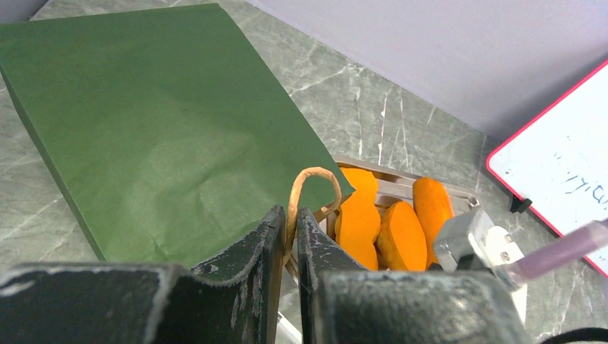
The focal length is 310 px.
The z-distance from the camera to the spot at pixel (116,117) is 10.1 in.
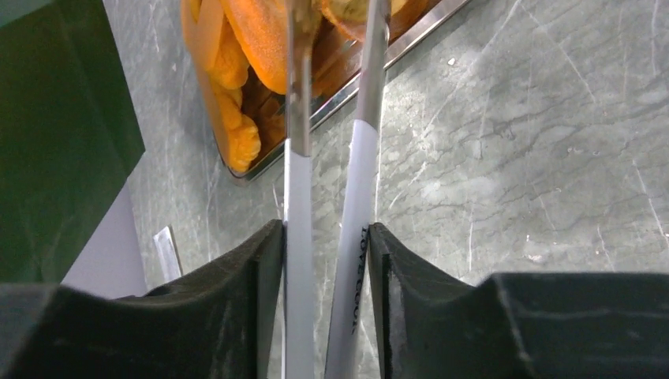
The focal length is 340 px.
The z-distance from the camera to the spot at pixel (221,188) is 17.1 in.
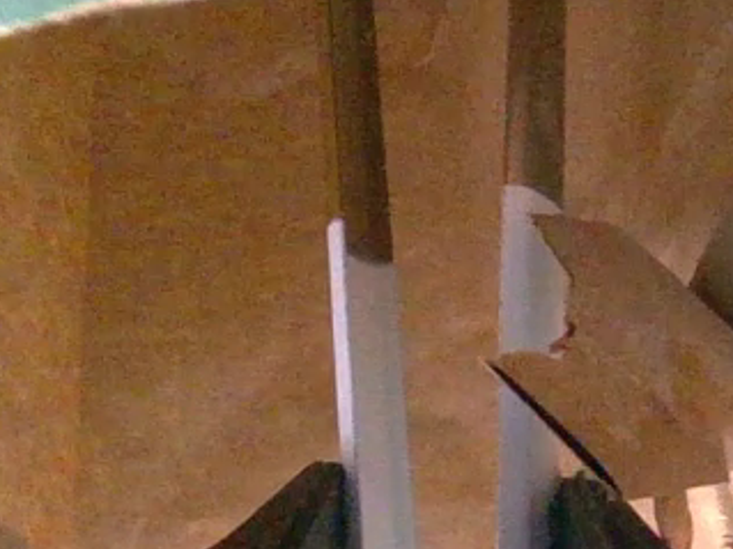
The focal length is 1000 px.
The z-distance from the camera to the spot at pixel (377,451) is 5.3 in.
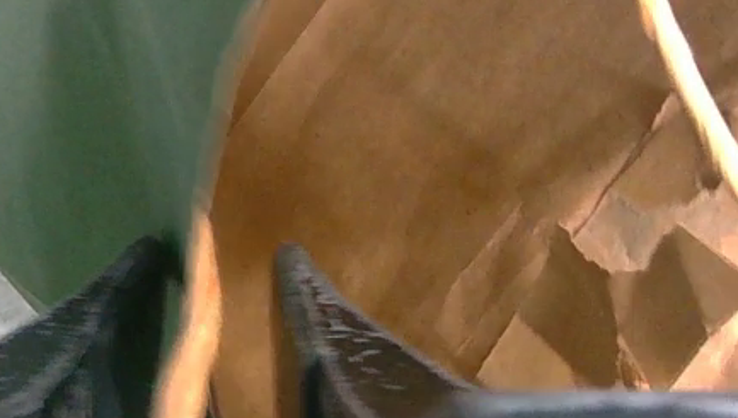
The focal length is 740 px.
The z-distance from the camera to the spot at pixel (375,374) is 3.2 in.
